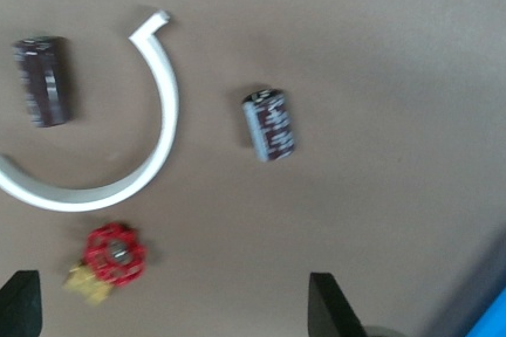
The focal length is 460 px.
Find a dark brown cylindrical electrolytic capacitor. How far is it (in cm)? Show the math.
Pixel: (41, 55)
Edge pixels: (38, 38), (51, 126)
Size in pixels = √((51 - 38)² + (126 - 38)²) = 89 px
Physical size ≈ 6.3 cm
Depth = focal length · physical size / size in pixels = 460 · 6.3 / 89 = 32.6 cm
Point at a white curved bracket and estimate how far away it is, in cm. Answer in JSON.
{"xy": [49, 197], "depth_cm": 35.8}
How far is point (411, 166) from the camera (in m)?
0.366
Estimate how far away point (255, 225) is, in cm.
38.5
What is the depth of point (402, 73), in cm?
33.9
